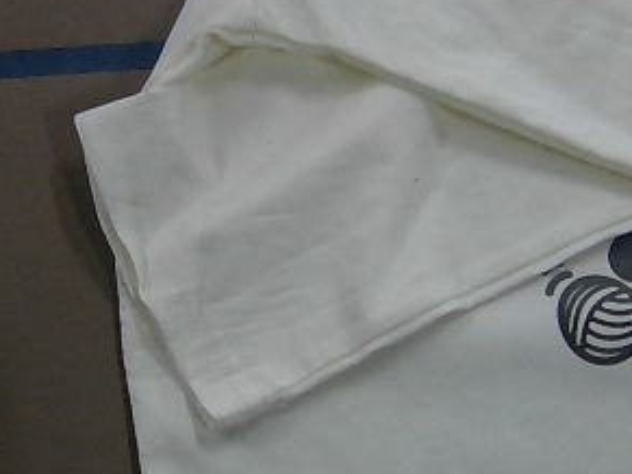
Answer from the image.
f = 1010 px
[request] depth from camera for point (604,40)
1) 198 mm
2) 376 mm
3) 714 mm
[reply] 2
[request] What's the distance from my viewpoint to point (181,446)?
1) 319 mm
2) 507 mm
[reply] 1
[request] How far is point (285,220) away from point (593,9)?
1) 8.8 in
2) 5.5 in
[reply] 2
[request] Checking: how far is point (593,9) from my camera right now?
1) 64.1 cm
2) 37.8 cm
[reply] 2
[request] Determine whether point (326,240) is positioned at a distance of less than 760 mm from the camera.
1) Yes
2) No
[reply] 1
